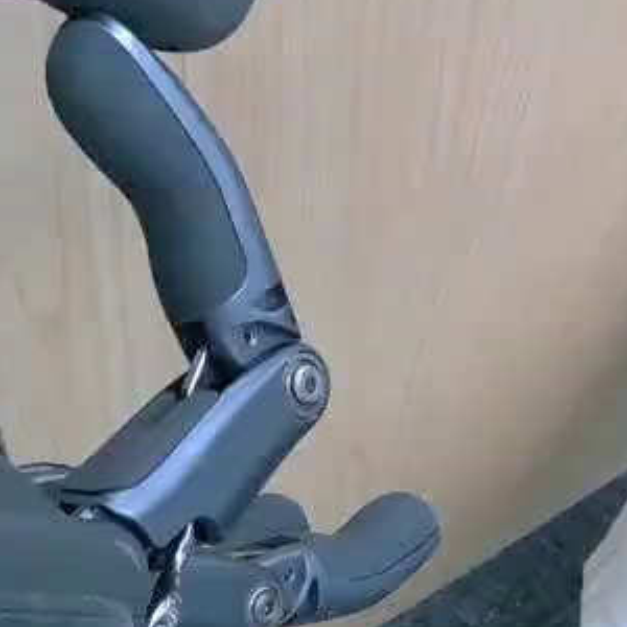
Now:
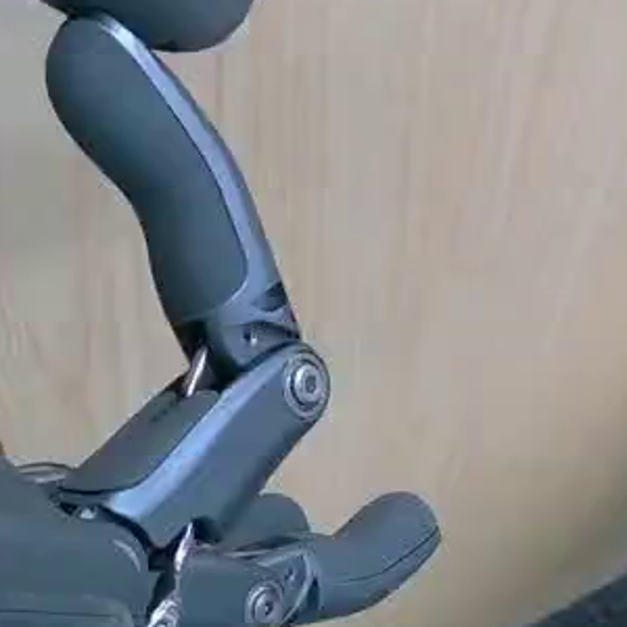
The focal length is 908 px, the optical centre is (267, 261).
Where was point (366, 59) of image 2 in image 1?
[322, 0]
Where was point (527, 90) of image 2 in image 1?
[469, 29]
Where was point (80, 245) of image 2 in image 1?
[61, 188]
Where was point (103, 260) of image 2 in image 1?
[83, 202]
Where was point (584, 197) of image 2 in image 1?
[523, 132]
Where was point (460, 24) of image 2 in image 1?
out of view
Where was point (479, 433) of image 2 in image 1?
[435, 368]
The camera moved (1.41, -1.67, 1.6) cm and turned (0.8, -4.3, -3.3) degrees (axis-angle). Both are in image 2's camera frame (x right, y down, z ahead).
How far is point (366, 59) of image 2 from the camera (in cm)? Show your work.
In image 1: (322, 0)
Lens distortion: small
Corrected for the turn = (322, 0) rotated by (-0.8, 4.3, 3.3) degrees = (405, 17)
Disparity in y = 17 - 59 = -42 px
Pixels from centre = 17 - 261 = -244 px
Depth = (focal length * move down - pixels from centre * move ahead) / disparity = (908 * (-1.67) - (-244) * 1.6) / (-42) = (-1516.36 - (-390.4)) / (-42) = -1125.96 / (-42) = 26.8 cm
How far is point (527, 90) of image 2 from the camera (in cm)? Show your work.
In image 1: (469, 29)
Lens distortion: small
Corrected for the turn = (469, 29) rotated by (-0.8, 4.3, 3.3) degrees = (554, 52)
Disparity in y = 52 - 90 = -38 px
Pixels from centre = 52 - 261 = -209 px
Depth = (focal length * move down - pixels from centre * move ahead) / disparity = (908 * (-1.67) - (-209) * 1.6) / (-38) = (-1516.36 - (-334.4)) / (-38) = -1181.96 / (-38) = 31.1 cm
